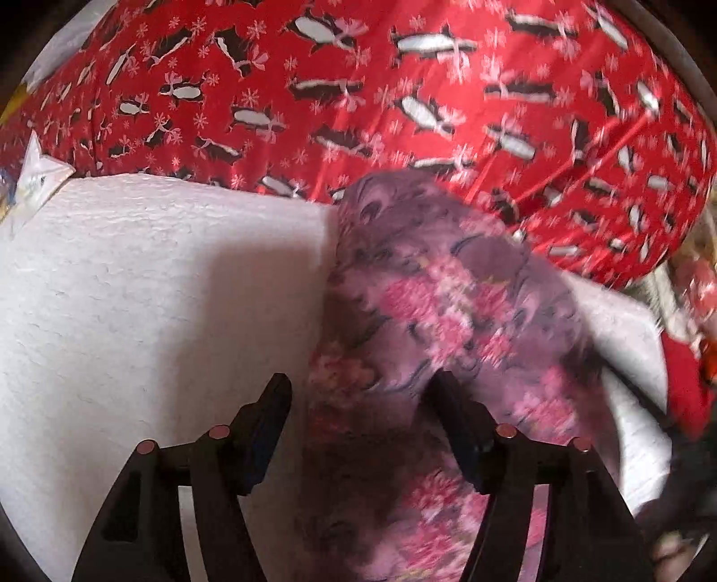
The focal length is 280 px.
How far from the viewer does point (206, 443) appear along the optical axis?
6.3cm

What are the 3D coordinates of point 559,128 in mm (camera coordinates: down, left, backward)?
(-91, -108, -97)

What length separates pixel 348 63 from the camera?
100 mm

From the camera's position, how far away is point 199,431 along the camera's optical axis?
11.2 cm

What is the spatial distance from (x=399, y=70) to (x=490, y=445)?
158 millimetres

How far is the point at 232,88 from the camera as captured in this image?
0.112 m

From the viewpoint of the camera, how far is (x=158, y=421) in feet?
0.355

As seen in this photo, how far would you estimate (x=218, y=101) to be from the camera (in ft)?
0.383

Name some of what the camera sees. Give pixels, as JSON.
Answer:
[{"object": "white textured cloth", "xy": [134, 291]}]

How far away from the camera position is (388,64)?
9.8cm

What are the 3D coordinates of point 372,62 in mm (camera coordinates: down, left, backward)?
(-115, -7, -98)

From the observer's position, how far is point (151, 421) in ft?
0.349
